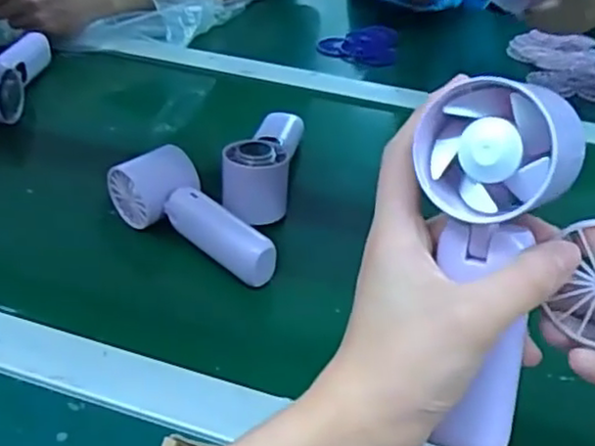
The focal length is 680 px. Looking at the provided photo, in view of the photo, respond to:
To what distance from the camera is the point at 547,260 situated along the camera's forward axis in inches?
10.18

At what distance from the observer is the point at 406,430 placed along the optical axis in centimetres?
26.0

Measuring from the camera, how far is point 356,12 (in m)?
1.033

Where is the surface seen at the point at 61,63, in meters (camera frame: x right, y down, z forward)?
(-0.285, -0.193, 0.825)

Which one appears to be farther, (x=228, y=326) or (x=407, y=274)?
(x=228, y=326)

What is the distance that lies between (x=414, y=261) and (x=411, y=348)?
0.036 metres

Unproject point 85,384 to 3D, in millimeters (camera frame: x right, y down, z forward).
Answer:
(-132, 101, 427)

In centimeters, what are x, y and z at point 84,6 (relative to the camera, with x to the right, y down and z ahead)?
(-24.9, -25.4, 80.1)

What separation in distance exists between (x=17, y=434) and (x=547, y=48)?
2.417ft

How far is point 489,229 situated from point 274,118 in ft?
1.411

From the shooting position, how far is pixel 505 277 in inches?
9.94

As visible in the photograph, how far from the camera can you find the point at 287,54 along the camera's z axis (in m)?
1.038

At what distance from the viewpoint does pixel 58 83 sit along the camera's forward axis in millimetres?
841

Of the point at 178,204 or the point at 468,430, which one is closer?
the point at 468,430

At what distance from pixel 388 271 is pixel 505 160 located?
62mm

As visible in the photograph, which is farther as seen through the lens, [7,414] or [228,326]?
[228,326]

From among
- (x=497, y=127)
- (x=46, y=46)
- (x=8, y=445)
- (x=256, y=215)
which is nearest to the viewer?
(x=497, y=127)

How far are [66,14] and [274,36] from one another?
33.6 cm

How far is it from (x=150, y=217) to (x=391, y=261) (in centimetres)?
31.0

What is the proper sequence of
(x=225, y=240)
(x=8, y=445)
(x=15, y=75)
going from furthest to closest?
(x=15, y=75), (x=225, y=240), (x=8, y=445)

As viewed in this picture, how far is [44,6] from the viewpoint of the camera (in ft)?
2.564

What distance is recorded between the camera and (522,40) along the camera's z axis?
34.01 inches

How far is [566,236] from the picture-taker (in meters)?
0.273
